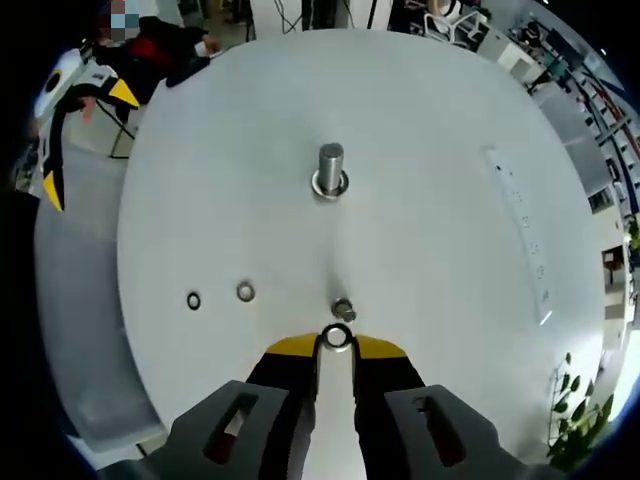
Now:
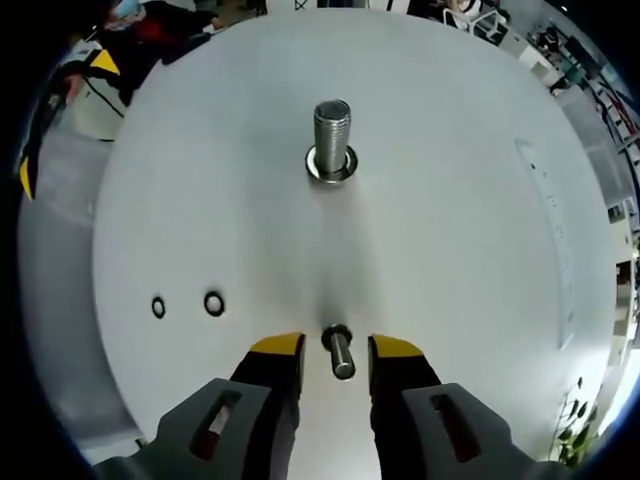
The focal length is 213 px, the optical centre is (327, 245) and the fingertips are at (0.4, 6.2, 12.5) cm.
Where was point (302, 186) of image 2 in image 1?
[306, 199]
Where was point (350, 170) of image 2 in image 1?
[343, 188]
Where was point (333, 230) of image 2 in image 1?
[333, 233]
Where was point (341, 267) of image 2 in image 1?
[341, 262]
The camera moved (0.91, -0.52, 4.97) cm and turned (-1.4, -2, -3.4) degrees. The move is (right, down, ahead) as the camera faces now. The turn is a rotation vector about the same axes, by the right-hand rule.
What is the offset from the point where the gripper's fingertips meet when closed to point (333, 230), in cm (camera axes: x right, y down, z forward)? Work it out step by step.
Match in image 1: (333, 233)
Lens distortion: small
Without the rotation = (333, 233) rotated by (1.4, 2, 3.4) degrees = (341, 228)
Shift in x = 341 - 333 = 8 px, too small to triangulate
Depth ≈ 14.5 cm
Right of the camera = (x - centre x) * depth / focal length = (333 - 327) * 14.5 / 213 = 0.4 cm
Down from the camera = (y - centre y) * depth / focal length = (230 - 245) * 14.5 / 213 = -1.0 cm
From the fingertips = (right, down, depth) - fingertips = (0.4, -1.0, 14.5) - (0.4, 6.2, 12.5) = (0.0, -7.2, 2.0) cm
Between the fingers? no
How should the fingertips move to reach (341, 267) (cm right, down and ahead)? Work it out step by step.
Match in image 1: (341, 262)
Lens distortion: small
Without the rotation = (341, 262) rotated by (1.4, 2, 3.4) degrees = (348, 258)
Shift in y = 258 - 267 = -9 px, too small to triangulate
Depth ≈ 14.1 cm
Right of the camera = (x - centre x) * depth / focal length = (341 - 327) * 14.1 / 213 = 0.9 cm
Down from the camera = (y - centre y) * depth / focal length = (267 - 245) * 14.1 / 213 = 1.5 cm
From the fingertips = (right, down, depth) - fingertips = (0.9, 1.5, 14.1) - (0.4, 6.2, 12.5) = (0.5, -4.7, 1.6) cm
Between the fingers? no
